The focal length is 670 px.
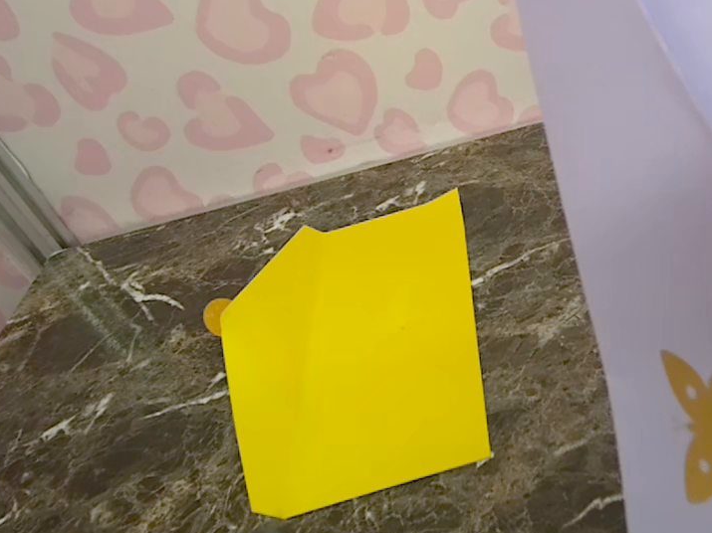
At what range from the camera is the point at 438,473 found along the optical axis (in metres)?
0.37

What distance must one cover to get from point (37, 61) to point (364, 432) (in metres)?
0.40

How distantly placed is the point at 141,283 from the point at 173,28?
0.19 meters

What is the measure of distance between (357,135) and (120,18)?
0.634ft

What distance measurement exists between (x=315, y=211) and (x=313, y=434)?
205mm

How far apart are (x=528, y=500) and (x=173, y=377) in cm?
26.1

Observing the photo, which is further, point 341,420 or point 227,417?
point 227,417

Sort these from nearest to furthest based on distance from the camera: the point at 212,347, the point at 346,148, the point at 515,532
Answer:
the point at 515,532 < the point at 212,347 < the point at 346,148

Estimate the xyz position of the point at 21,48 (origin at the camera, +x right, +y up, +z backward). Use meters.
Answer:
(-0.244, 0.162, -0.597)

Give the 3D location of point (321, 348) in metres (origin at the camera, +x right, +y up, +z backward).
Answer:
(-0.017, -0.047, -0.462)

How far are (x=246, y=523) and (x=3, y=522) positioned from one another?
0.16 metres

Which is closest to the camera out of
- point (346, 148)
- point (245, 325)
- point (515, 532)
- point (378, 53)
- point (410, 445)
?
point (515, 532)

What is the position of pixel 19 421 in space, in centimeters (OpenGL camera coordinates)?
(-20.4, -8.9, -53.1)

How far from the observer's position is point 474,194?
515 millimetres

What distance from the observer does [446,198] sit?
1.680 ft

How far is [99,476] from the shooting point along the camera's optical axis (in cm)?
46.9

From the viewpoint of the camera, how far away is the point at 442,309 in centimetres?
44.4

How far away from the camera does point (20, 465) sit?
502 mm

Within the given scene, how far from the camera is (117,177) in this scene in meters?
0.67

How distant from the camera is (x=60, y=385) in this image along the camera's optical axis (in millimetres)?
541

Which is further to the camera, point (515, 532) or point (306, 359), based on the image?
point (306, 359)

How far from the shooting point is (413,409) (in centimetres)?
40.0

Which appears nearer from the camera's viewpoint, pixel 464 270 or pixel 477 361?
pixel 477 361
